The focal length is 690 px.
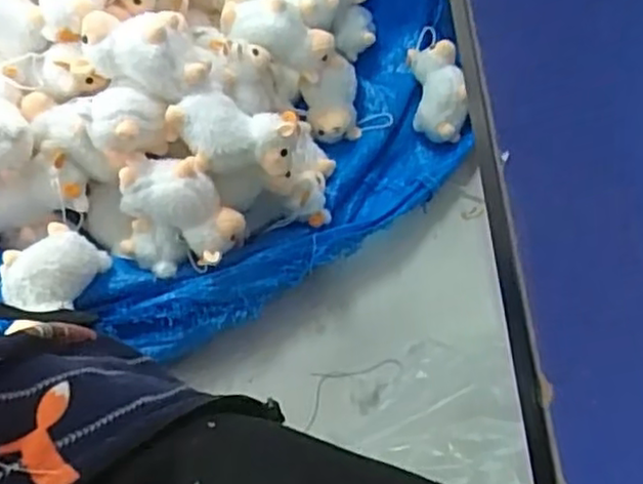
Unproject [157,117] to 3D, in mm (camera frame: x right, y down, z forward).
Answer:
(-157, -119, 656)

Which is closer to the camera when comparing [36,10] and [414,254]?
[36,10]

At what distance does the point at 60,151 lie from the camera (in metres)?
0.68

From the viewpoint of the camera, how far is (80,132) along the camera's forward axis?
67.0 cm

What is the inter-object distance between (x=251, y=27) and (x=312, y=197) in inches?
7.86

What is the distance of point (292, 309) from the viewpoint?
78.3cm

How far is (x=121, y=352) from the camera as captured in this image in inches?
16.94

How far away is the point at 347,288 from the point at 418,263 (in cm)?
9.0

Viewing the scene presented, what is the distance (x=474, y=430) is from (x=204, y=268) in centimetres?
30.6

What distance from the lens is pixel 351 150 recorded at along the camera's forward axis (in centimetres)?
83.4

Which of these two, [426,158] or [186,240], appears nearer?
[186,240]

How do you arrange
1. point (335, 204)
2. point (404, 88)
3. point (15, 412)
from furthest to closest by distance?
point (404, 88) → point (335, 204) → point (15, 412)

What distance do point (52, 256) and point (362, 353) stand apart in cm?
33.1

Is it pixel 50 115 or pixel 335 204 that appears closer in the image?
pixel 50 115

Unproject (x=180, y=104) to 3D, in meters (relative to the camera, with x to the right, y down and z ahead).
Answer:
(-0.134, -0.131, 0.656)

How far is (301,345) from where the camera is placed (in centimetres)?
75.2

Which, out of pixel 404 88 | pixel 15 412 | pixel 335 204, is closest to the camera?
pixel 15 412

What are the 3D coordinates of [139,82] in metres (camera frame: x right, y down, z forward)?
(-0.175, -0.153, 0.661)

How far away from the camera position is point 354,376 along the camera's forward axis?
28.68 inches

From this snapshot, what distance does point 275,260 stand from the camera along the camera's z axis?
0.70m

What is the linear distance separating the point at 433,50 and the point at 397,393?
0.43m

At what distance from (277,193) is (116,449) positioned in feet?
1.47

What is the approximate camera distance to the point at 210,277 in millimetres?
687
